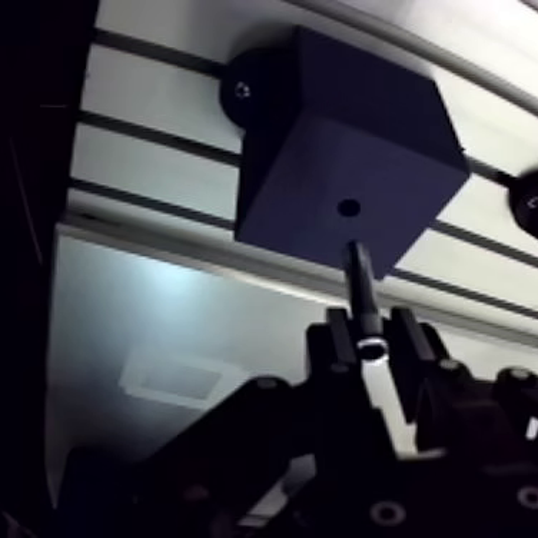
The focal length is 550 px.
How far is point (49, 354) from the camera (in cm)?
44.0
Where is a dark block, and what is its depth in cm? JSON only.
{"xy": [354, 160], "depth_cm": 20.4}
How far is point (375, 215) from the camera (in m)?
0.225
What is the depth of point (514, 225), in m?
0.324
